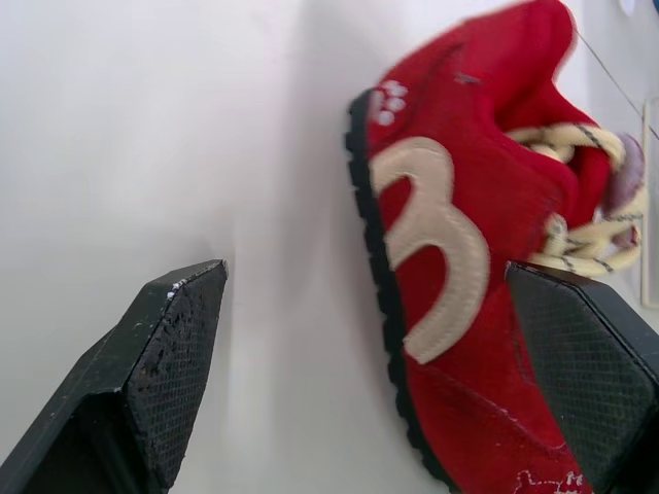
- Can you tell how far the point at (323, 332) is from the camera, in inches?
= 4.6
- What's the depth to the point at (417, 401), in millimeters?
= 120
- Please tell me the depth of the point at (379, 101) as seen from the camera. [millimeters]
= 120
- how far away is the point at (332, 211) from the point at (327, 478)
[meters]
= 0.076
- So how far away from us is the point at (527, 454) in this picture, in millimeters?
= 110
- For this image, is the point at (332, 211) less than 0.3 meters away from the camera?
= Yes
